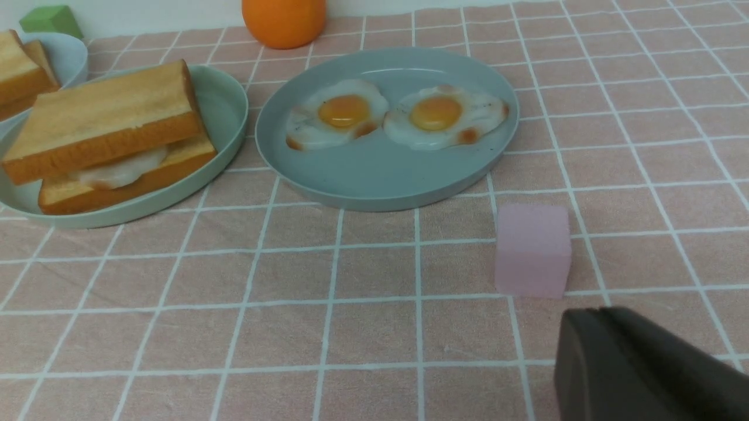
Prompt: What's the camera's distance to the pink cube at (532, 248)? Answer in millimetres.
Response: Approx. 254 millimetres

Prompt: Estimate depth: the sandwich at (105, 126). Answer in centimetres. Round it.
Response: Approx. 35 centimetres

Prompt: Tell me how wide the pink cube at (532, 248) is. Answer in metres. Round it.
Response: Approx. 0.03 metres

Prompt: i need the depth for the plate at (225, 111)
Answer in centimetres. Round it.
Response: Approx. 42 centimetres

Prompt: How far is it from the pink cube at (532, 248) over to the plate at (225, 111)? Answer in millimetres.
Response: Approx. 278 millimetres

